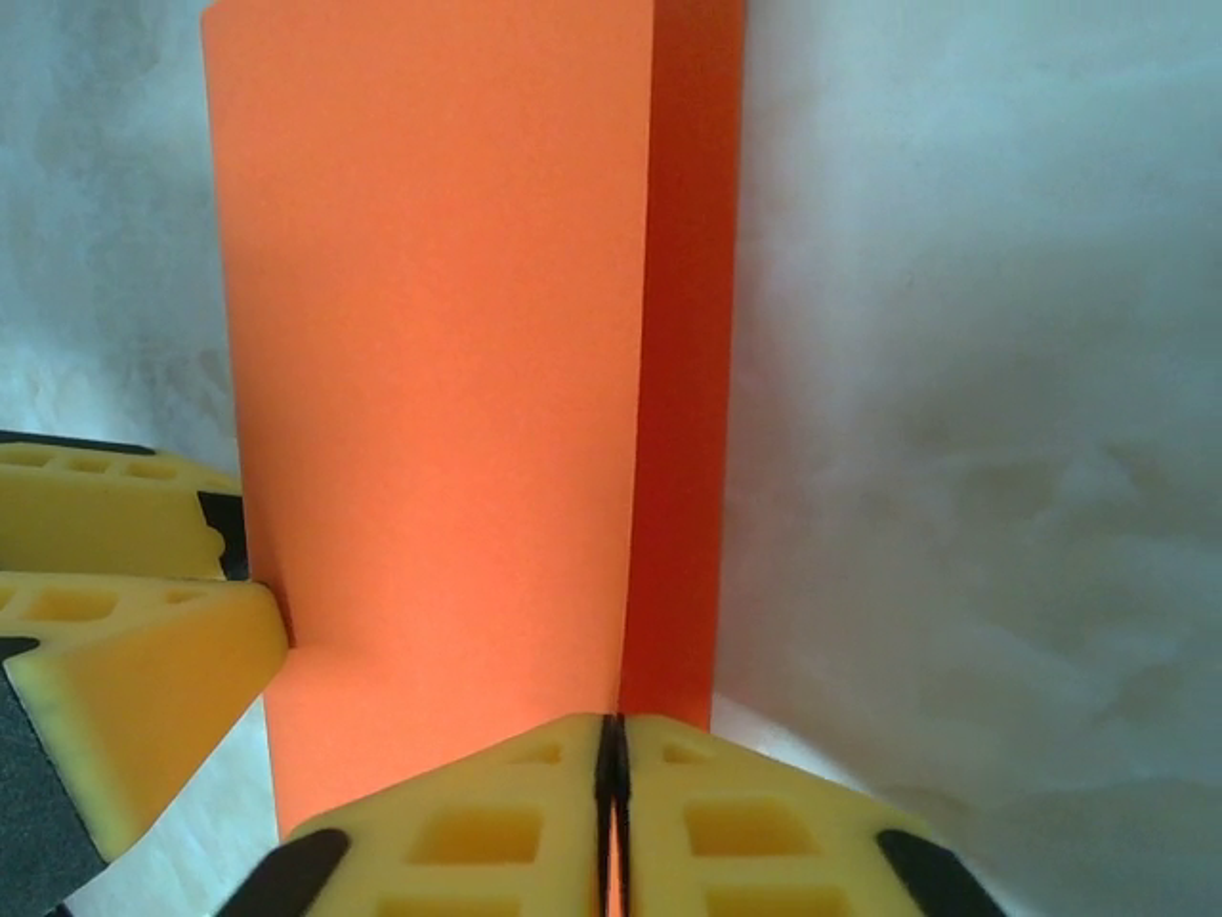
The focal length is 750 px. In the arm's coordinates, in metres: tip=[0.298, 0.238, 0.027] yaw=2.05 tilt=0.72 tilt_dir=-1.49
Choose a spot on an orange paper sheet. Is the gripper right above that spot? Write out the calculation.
Orange paper sheet: pixel (434, 167)
Spot straight below the gripper: (680, 704)
Gap right in the image: about -0.028 m
Gap up in the image: about 0.072 m
Image right, in the arm's axes = (cos(yaw), sin(yaw)) = (cos(2.05), sin(2.05)) = (-0.461, 0.887)
Image up, in the arm's axes = (-sin(yaw), cos(yaw)) = (-0.887, -0.461)
Move = gap right * image right + gap up * image up = -0.028 * (-0.461, 0.887) + 0.072 * (-0.887, -0.461) = (-0.051, -0.058) m
Target = tip + move = (0.298, 0.238) + (-0.051, -0.058) = (0.247, 0.180) m
Distance to move = sqrt((-0.051)^2 + (-0.058)^2) = 0.077 m
Lined up (within 0.02 m)? 0.077 >= 0.02, so no
